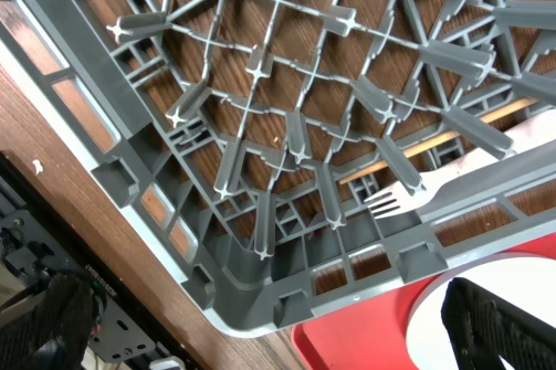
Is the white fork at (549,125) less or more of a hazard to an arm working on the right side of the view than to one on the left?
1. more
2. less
1

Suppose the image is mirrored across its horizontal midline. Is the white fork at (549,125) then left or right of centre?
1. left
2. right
2

